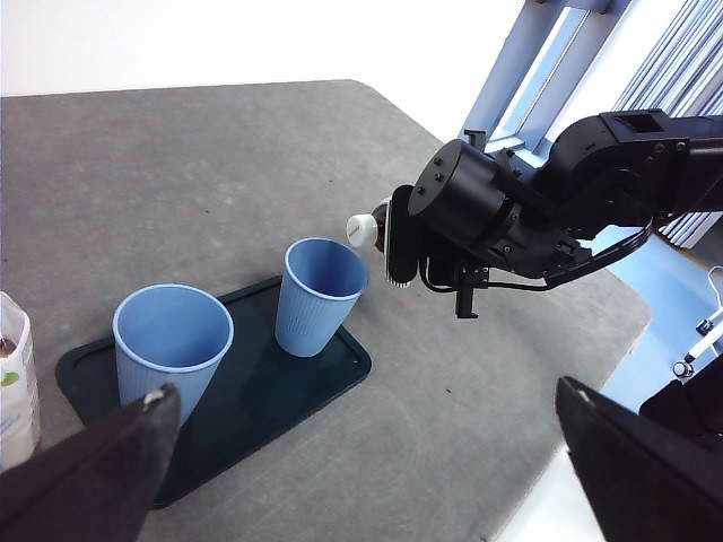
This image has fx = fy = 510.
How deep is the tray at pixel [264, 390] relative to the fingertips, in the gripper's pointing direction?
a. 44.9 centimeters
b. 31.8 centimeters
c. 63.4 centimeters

b

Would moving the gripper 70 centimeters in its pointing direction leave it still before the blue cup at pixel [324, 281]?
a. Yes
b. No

b

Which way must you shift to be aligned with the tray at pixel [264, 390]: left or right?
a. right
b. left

b

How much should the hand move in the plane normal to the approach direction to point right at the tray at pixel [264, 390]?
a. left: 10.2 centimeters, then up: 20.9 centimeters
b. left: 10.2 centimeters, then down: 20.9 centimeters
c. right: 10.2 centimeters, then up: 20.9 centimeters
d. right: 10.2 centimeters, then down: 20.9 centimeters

b

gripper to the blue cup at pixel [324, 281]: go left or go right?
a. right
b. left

b

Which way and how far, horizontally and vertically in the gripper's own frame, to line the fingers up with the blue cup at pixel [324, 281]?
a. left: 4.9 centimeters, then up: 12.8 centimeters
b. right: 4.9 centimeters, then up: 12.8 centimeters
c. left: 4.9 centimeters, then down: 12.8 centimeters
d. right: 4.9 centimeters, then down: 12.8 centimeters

c

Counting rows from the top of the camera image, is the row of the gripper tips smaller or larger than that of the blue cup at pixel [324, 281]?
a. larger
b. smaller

a

